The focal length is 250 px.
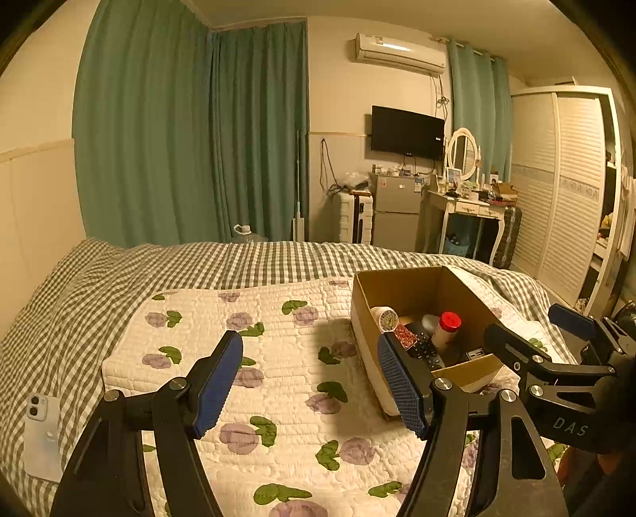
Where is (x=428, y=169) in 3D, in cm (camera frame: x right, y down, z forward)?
(115.0, -98.6, 199.1)

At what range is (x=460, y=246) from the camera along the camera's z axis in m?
1.88

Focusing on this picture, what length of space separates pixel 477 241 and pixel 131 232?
299.5cm

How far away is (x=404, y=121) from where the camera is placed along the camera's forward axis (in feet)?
5.79

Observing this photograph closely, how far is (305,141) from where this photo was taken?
198.4 centimetres

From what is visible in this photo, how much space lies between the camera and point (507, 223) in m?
1.74

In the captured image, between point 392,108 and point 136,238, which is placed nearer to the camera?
point 136,238

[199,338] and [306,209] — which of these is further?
[306,209]

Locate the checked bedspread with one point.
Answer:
(72,302)

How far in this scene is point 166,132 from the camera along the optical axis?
1.22m

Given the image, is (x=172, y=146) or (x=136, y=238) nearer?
(x=136, y=238)

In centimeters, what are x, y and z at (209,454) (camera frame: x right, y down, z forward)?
(-11.4, 21.1, 20.9)

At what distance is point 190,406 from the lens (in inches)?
2.73

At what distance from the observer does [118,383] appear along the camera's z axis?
23.8 centimetres

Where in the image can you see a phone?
(42, 436)

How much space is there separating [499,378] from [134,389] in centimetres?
53.1

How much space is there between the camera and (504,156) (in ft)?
5.82

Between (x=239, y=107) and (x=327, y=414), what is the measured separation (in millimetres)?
2419

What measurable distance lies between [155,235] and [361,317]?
1403 mm
